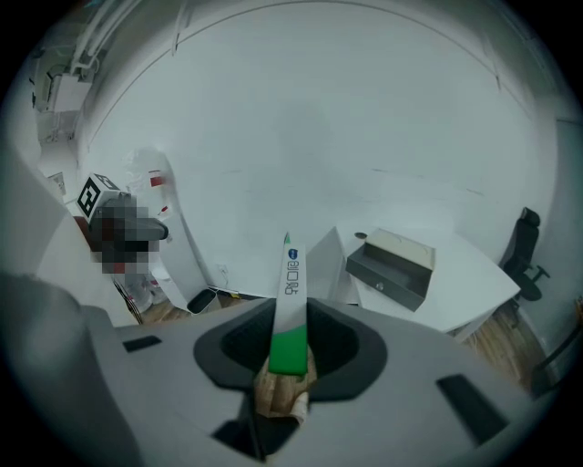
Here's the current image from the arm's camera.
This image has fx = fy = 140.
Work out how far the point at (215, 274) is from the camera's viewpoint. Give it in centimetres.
The depth is 102 centimetres.
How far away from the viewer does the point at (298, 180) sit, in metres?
Close to 0.62 metres.
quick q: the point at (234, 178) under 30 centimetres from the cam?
nope
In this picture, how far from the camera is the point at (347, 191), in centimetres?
Roughly 60 centimetres from the viewpoint.
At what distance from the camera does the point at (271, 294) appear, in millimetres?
Estimated at 1010 millimetres.
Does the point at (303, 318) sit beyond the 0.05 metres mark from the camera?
yep
